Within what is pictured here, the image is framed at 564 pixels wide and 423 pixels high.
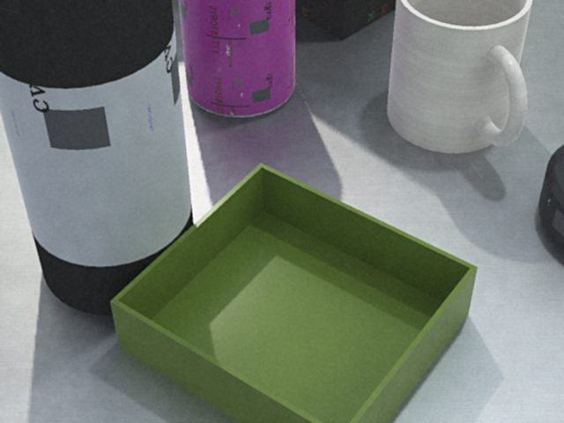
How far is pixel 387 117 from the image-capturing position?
66.4 cm

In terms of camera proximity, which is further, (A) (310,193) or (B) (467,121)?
(B) (467,121)

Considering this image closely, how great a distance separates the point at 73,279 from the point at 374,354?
0.533 feet

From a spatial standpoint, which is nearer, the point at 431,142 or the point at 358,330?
the point at 358,330

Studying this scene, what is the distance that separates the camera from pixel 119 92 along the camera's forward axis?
44.6cm

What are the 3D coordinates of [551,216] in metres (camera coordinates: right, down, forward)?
(0.154, 0.003, 0.574)

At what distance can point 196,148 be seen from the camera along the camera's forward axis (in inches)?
25.33

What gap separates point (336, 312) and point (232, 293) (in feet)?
0.19

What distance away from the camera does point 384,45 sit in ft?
2.37

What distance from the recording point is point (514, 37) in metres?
0.59

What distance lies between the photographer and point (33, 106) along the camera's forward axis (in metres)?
0.45

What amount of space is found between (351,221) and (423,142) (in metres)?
0.11

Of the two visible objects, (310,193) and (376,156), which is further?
(376,156)

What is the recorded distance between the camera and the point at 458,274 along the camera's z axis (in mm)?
526

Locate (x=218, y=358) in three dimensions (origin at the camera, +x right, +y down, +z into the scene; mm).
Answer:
(-33, 76, 521)

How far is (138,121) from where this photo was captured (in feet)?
1.52

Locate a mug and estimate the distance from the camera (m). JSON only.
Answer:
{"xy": [458, 73], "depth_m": 0.594}

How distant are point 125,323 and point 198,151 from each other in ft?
0.55
